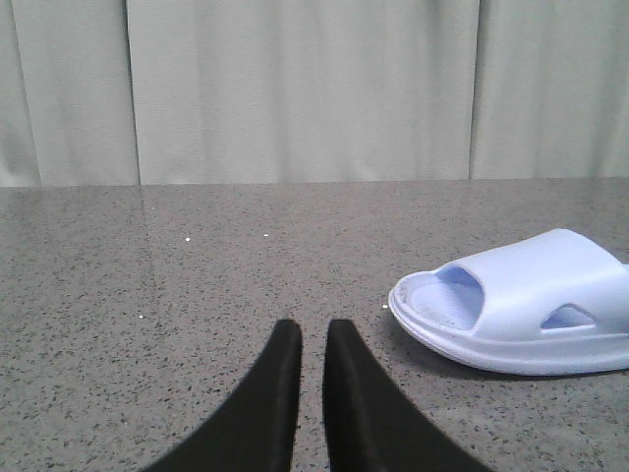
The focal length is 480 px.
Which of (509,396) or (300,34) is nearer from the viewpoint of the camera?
(509,396)

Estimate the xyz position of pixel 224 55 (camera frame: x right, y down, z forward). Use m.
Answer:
(-0.107, -0.190, 0.576)

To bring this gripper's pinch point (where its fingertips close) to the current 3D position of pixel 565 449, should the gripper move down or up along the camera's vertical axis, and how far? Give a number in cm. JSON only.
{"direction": "down", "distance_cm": 7.3}

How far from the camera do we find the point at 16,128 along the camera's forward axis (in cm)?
57.9

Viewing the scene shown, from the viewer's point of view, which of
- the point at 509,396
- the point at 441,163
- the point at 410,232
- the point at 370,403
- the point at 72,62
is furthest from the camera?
the point at 441,163

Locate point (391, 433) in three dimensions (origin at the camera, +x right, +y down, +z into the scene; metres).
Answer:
(0.011, 0.031, 0.071)

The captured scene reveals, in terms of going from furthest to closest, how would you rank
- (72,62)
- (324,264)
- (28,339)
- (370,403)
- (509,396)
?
1. (72,62)
2. (324,264)
3. (28,339)
4. (509,396)
5. (370,403)

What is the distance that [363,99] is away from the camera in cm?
62.3

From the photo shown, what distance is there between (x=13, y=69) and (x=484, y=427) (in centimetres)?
59.5

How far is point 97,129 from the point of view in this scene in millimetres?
590

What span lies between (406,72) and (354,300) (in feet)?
1.206

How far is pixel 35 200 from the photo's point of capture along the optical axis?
1.831ft

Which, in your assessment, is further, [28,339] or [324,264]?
[324,264]

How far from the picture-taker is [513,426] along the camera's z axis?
0.235m

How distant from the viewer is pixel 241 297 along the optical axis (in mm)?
351

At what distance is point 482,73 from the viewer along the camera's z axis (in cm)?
62.5

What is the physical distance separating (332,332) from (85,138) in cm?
57.5

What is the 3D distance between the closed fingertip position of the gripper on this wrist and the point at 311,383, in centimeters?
15.7

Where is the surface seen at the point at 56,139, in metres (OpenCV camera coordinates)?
(-0.310, -0.093, 0.587)

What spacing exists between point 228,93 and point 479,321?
0.436 meters

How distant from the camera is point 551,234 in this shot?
0.315m

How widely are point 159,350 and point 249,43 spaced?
407 mm

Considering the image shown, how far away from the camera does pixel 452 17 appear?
597 millimetres

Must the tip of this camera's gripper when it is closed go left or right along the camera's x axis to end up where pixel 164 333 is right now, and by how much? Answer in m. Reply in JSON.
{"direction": "left", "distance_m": 0.094}

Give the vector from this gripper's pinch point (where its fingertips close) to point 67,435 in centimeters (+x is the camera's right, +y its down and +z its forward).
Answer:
(-11.5, 6.9, 11.1)

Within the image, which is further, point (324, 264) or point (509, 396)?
point (324, 264)

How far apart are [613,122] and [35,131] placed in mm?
743
